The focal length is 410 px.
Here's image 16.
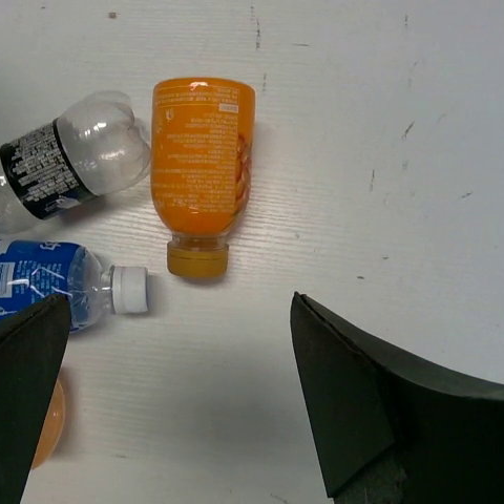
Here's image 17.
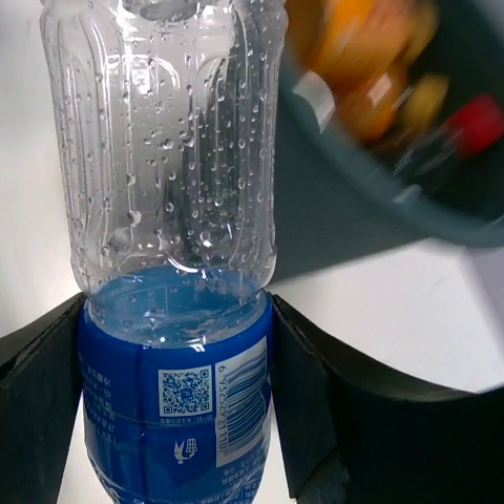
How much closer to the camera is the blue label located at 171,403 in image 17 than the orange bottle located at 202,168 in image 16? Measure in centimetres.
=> 13 centimetres
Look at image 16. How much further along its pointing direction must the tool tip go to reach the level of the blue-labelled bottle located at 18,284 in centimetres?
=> roughly 6 centimetres
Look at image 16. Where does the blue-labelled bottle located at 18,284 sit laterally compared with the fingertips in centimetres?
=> 10 centimetres left
